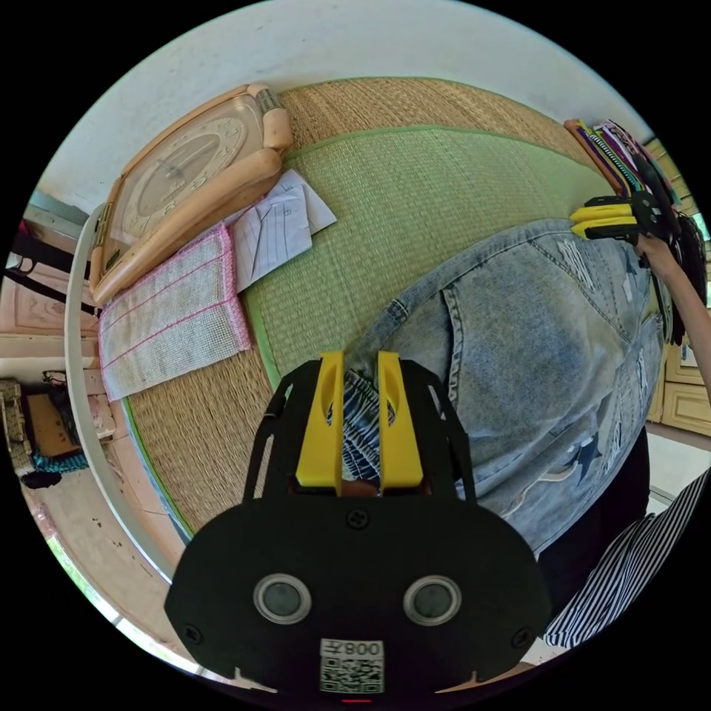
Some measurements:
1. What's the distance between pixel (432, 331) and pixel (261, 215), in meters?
Around 0.215 meters.
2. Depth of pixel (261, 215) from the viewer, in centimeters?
Around 17.8 centimeters.
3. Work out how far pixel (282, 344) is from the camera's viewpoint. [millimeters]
Around 189 millimeters.
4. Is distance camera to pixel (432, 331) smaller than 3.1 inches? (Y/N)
N.
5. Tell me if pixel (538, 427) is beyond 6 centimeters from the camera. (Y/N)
Y.
